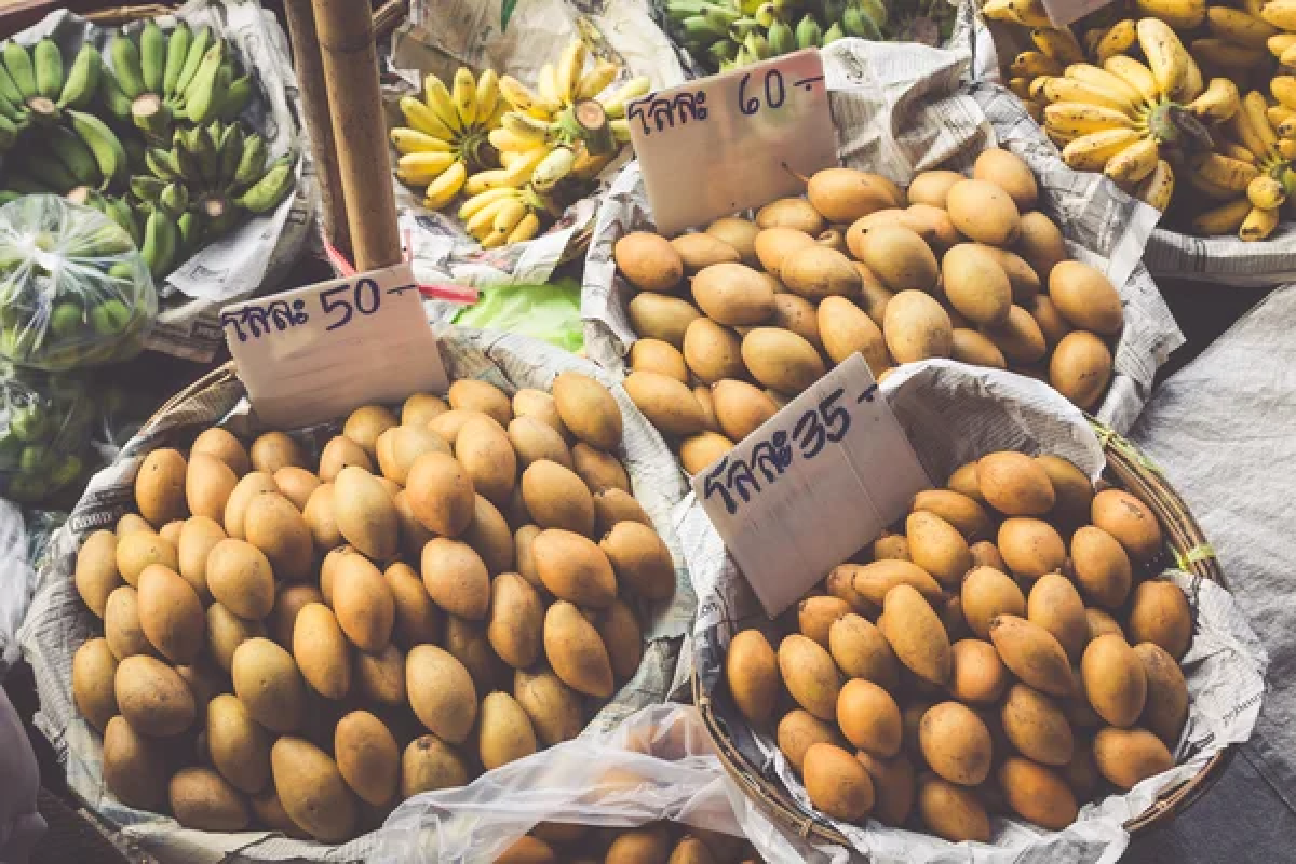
Which is closer to where the photo was taken from, the yellow banana at [1083, 119] or the woven bamboo basket at [1173, 554]?
the woven bamboo basket
Which is closer to where the photo was taken from, the surface at [562, 653] or the yellow banana bunch at [1137, 113]?
the surface at [562, 653]
Which is closer to where the photo was taken from, the surface at [1044, 675] or the surface at [895, 281]?
the surface at [1044, 675]
Find the real distance, not the image one, between the woven bamboo basket at [1173, 554] and the yellow banana at [1083, 119].
0.54 m
Tell me how far into the scene the surface at [1260, 439] sits, measured from the camera.
1.67 m
I want to know how far the yellow banana bunch at [1137, 113] is from the surface at [1044, 675].
0.70 m
